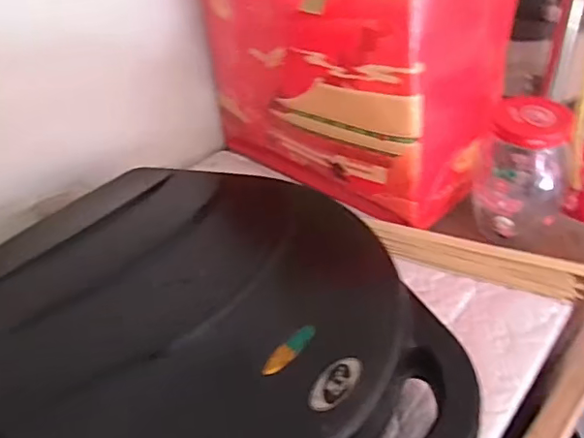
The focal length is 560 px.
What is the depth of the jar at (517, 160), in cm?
63.7
